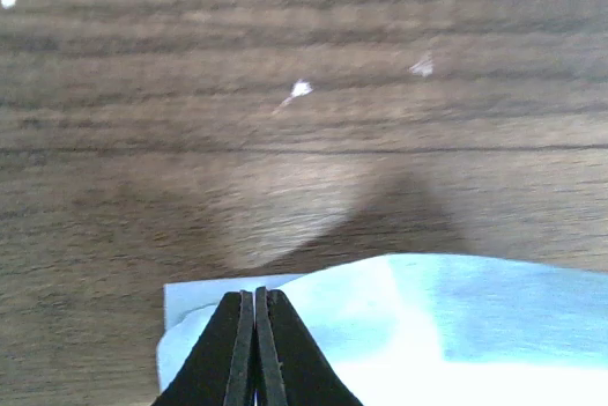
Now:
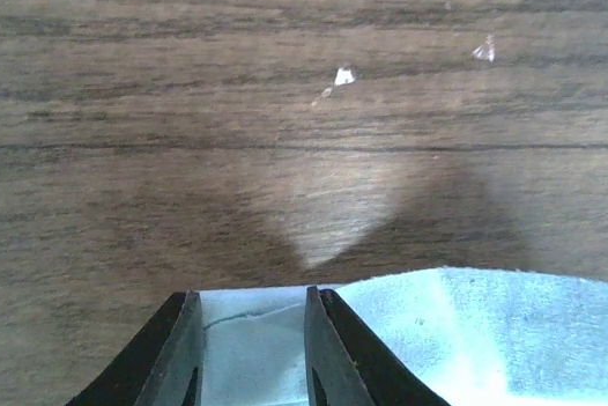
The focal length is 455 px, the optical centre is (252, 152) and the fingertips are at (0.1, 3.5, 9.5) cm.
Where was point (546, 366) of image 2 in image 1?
[470, 333]
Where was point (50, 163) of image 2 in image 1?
[38, 165]
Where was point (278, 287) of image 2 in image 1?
[243, 277]
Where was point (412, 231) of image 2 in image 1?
[363, 224]
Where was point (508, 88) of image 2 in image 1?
[442, 98]
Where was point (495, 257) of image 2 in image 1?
[435, 246]
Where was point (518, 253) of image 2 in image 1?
[455, 243]
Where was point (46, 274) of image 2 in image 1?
[34, 267]
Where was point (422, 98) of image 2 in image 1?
[369, 107]
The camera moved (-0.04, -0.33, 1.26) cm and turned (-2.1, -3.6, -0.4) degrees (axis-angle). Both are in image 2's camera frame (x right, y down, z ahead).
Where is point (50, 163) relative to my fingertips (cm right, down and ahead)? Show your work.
Match in image 1: (38, 165)
Lens distortion: small
Without the rotation = (38, 165) rotated by (2.1, 3.6, 0.4) degrees = (72, 147)
Shift in x = 72 − 50 = 22 px
Pixels from centre = 72 − 252 = -180 px
Depth = (focal length × move right − pixels from centre × move ahead) ÷ shift = (455 × (-0.04) − (-180) × 1.26) ÷ 22 = (-18.2 − (-226.8)) ÷ 22 = 208.6 ÷ 22 = 9.5 cm
Right of the camera = (x − centre x) × depth ÷ focal length = (50 − 252) × 9.5 ÷ 455 = -4.2 cm
Down from the camera = (y − centre y) × depth ÷ focal length = (163 − 152) × 9.5 ÷ 455 = 0.2 cm
From the fingertips = (right, down, depth) − fingertips = (-4.2, 0.2, 9.5) − (0.1, 3.5, 9.5) = (-4.3, -3.3, 0.0) cm
Would closing now pinch that exact spot? no
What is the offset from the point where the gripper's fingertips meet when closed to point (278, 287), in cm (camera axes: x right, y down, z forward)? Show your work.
Match in image 1: (243, 277)
Lens distortion: small
Without the rotation = (243, 277) rotated by (2.1, 3.6, 0.4) degrees = (271, 259)
Shift in y = 259 − 287 = -28 px
Pixels from centre = 259 − 152 = 107 px
Depth = (focal length × move down − pixels from centre × move ahead) ÷ shift = (455 × (-0.33) − 107 × 1.26) ÷ (-28) = (-150.15 − 134.82) ÷ (-28) = -284.97 ÷ (-28) = 10.2 cm
Right of the camera = (x − centre x) × depth ÷ focal length = (278 − 252) × 10.2 ÷ 455 = 0.6 cm
Down from the camera = (y − centre y) × depth ÷ focal length = (287 − 152) × 10.2 ÷ 455 = 3.0 cm
From the fingertips = (right, down, depth) − fingertips = (0.6, 3.0, 10.2) − (0.1, 3.5, 9.5) = (0.5, -0.5, 0.7) cm
Would closing now pinch that exact spot? maybe
